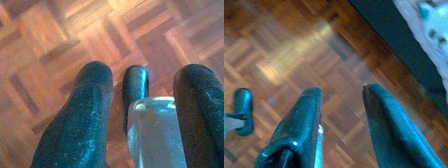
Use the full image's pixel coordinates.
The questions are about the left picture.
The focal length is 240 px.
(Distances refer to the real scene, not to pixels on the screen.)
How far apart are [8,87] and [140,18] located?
413 mm

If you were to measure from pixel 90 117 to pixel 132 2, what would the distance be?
61.2 cm

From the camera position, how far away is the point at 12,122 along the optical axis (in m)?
0.688

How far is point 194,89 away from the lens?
78 millimetres

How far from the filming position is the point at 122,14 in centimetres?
63.4

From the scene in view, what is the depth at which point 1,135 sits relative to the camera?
2.276 feet

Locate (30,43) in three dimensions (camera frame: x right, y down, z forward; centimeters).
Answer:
(-22.6, -11.3, 66.0)

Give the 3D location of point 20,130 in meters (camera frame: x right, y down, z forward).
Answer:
(-0.256, 0.128, 0.689)

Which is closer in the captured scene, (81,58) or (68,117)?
(68,117)

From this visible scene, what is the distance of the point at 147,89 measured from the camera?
2.105 ft

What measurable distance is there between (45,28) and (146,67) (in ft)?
0.988

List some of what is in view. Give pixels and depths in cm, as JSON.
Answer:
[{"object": "floor", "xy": [28, 2], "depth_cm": 64.6}]

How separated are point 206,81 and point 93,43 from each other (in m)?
0.586

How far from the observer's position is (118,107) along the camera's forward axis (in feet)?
2.225

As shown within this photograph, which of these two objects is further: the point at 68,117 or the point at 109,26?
the point at 109,26

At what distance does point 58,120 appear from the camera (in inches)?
2.59

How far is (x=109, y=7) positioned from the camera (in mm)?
633

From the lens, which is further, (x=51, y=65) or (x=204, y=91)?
(x=51, y=65)
